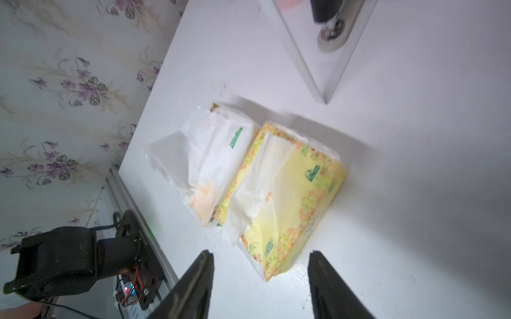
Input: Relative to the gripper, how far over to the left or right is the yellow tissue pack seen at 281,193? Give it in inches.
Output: For the yellow tissue pack seen at 281,193: 0.8 inches to the right.
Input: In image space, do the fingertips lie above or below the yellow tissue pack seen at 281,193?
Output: In the camera image, the fingertips are below the yellow tissue pack seen at 281,193.
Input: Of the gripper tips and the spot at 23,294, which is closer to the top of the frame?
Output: The gripper tips are nearer the top of the frame than the spot at 23,294.
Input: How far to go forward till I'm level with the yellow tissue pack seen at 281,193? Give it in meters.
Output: 0.077 meters more.
